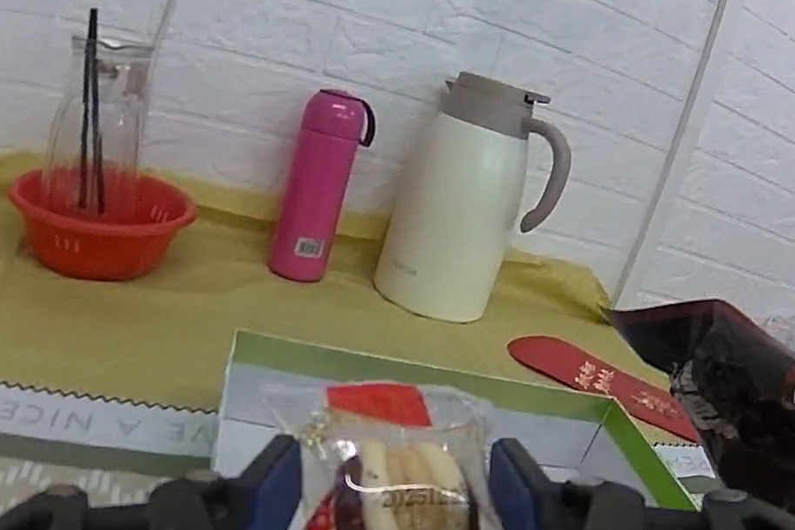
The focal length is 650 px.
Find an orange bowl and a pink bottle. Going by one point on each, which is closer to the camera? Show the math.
Orange bowl: pixel (82, 250), depth ≈ 50.4 cm
Pink bottle: pixel (339, 123), depth ≈ 63.2 cm
Compare the depths: 50.4 < 63.2
Answer: orange bowl
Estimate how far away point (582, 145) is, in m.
0.799
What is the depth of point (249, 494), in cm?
10.5
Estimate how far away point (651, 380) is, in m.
0.709
